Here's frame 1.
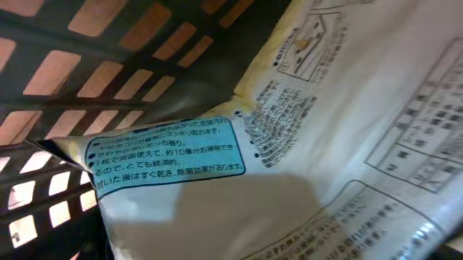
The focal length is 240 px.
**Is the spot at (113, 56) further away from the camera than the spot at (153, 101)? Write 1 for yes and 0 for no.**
0

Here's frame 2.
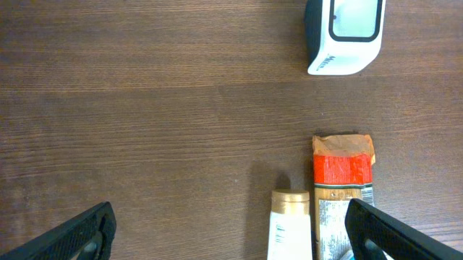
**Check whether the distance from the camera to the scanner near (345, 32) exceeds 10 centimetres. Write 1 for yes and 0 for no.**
1

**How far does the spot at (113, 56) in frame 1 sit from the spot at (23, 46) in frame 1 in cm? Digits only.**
3.7

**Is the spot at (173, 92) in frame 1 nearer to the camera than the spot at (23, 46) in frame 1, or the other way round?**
spot at (23, 46) in frame 1

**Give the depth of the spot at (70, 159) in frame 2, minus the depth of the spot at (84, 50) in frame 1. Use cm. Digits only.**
20.1

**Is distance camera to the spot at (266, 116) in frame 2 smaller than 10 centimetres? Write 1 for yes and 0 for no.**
0

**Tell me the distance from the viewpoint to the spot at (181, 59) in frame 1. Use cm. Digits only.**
15.7

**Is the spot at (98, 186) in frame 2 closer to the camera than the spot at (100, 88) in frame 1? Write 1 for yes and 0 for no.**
0

